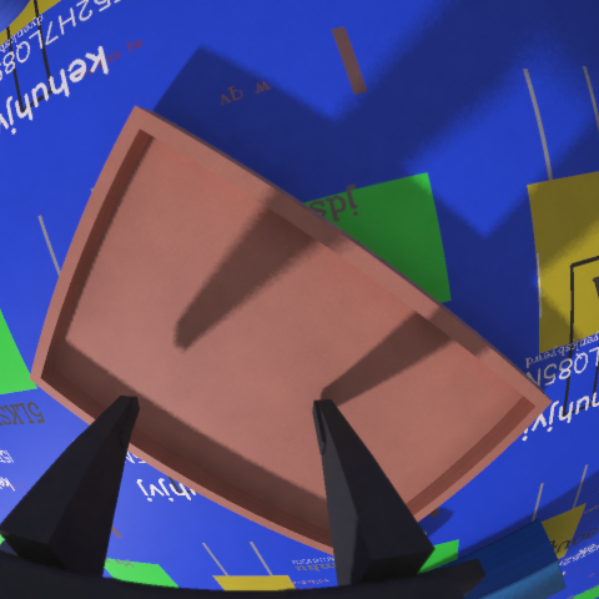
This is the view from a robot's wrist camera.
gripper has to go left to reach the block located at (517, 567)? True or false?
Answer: False.
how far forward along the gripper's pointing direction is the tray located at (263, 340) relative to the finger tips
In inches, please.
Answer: The axial distance from the jaws to the tray located at (263, 340) is 0.3 in.
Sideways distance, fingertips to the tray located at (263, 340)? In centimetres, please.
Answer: The arm's lateral step to align the jaws with the tray located at (263, 340) is 1.5 cm right.
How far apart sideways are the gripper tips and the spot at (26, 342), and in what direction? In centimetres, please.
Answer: To be in line with the spot at (26, 342), the fingertips should slide 9.5 cm left.
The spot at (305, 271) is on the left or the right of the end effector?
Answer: To center on the spot at (305, 271), the arm must translate right.
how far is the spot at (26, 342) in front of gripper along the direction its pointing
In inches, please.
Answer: The remaining forward travel before the fingers are even with the spot at (26, 342) is 1.1 in.
